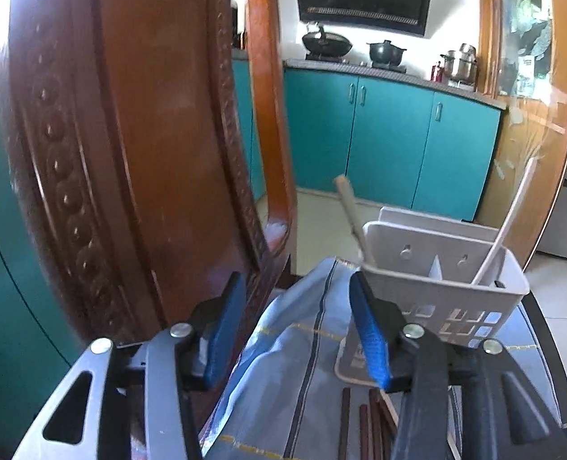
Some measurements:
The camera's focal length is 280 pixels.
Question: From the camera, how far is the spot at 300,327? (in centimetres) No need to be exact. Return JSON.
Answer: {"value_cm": 30}

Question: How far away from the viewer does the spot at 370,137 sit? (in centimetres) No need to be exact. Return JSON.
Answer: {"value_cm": 138}

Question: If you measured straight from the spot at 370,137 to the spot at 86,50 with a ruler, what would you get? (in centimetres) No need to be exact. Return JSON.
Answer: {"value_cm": 149}

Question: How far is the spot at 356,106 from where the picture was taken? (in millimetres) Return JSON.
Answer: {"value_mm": 1323}

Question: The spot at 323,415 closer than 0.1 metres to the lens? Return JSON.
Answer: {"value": false}

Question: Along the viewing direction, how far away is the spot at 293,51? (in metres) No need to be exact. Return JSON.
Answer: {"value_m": 1.67}

